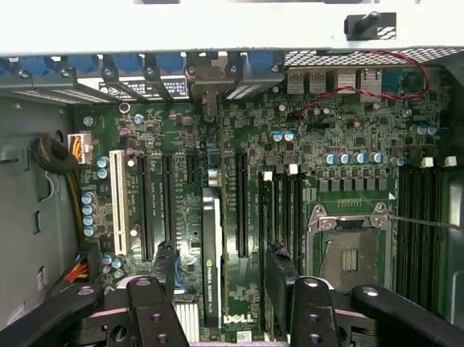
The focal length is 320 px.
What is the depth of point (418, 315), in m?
0.09
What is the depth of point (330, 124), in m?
0.27
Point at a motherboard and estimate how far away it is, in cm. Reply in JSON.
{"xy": [248, 178], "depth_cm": 27.0}
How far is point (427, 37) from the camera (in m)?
0.12
